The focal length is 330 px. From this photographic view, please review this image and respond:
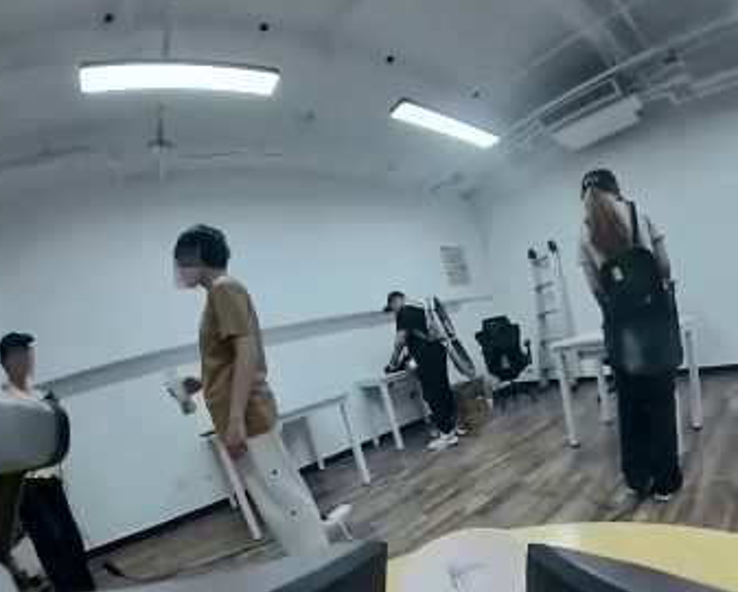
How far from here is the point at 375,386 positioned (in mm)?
3403

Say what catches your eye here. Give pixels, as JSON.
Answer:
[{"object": "toothbrush", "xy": [474, 588]}]

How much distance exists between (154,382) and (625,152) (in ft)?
16.26

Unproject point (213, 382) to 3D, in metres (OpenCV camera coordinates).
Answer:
(-0.582, 0.289, 1.196)

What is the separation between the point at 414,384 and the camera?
11.704 ft

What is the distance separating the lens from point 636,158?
2.79 meters

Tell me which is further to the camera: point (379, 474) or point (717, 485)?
point (379, 474)

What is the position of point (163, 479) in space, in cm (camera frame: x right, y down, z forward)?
(-178.8, 135.6, 237.9)

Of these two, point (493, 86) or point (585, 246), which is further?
point (493, 86)

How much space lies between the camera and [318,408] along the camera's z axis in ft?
7.26

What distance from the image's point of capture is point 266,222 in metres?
3.36

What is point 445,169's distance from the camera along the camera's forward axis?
4173 millimetres

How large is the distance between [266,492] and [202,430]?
1883 mm

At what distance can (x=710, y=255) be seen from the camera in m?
2.17

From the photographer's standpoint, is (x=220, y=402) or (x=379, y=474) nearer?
(x=220, y=402)

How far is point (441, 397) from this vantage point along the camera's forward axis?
9.042 feet

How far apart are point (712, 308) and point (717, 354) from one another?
1.534ft

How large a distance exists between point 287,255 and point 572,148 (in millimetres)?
3170
